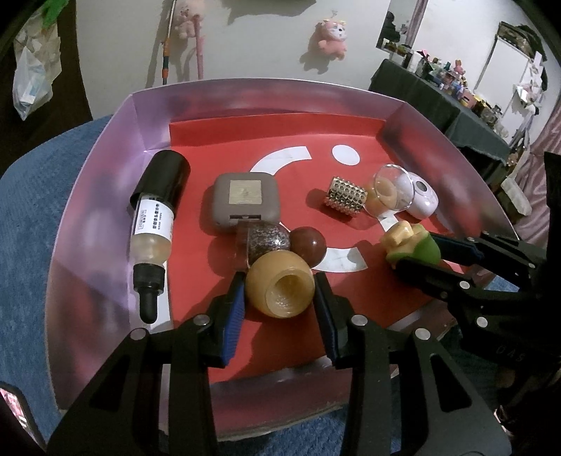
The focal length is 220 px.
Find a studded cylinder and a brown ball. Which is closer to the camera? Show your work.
Studded cylinder: pixel (346, 198), depth ≈ 15.7 cm
Brown ball: pixel (309, 244), depth ≈ 12.5 cm
Compare the depths: 12.5 < 15.7
Answer: brown ball
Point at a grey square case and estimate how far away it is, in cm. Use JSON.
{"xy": [245, 200], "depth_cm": 14.3}
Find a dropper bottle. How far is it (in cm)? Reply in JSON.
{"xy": [156, 224], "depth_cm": 11.6}
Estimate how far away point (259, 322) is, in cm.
11.6
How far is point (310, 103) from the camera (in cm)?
19.9
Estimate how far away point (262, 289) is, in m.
0.103
